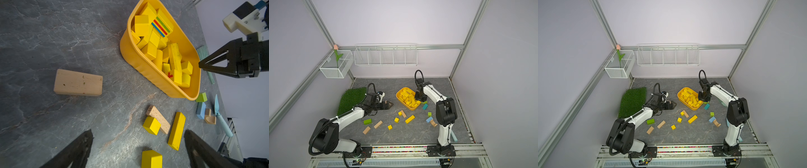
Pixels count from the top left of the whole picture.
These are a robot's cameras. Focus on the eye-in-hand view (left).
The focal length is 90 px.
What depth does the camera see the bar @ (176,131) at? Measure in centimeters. 25.5
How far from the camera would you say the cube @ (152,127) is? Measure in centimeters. 20.0
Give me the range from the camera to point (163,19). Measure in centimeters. 22.9
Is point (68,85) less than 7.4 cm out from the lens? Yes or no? no
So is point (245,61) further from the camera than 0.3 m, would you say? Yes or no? no
